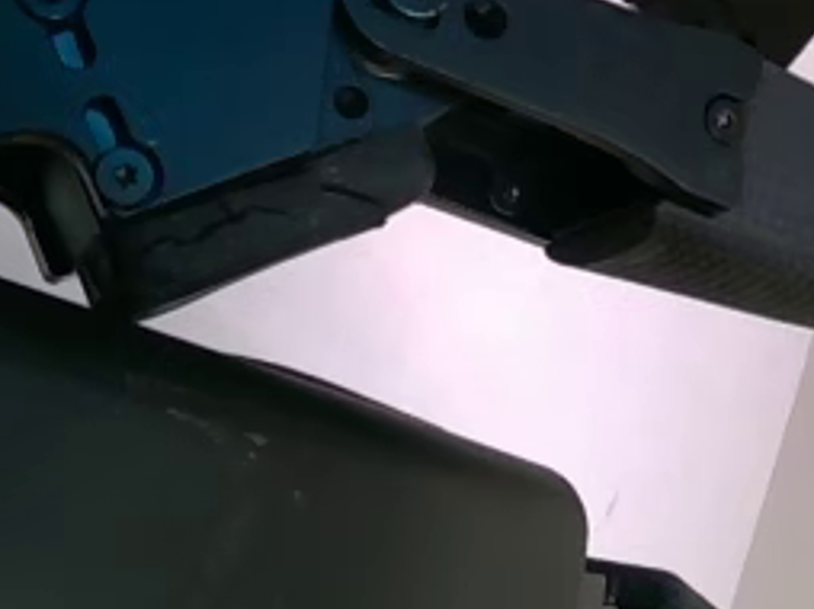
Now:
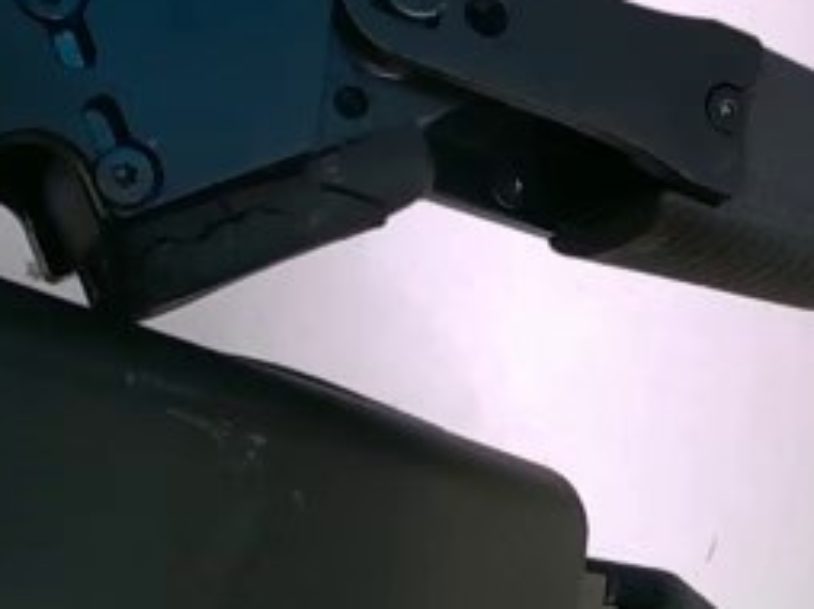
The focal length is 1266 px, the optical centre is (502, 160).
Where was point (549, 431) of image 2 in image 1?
[450, 401]
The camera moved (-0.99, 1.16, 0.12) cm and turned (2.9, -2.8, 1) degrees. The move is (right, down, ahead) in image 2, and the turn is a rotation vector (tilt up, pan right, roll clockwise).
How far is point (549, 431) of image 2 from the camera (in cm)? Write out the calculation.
In image 1: (450, 401)
Lens distortion: small
Corrected for the turn = (450, 401) rotated by (-2.9, 2.8, -1) degrees = (516, 468)
Shift in y = 468 - 431 = 37 px
Pixels from centre = 468 - 160 = 308 px
Depth = (focal length * move down - pixels from centre * move ahead) / shift = (1266 * 1.16 - 308 * 0.12) / 37 = (1468.56 - 36.96) / 37 = 1431.6 / 37 = 38.7 cm
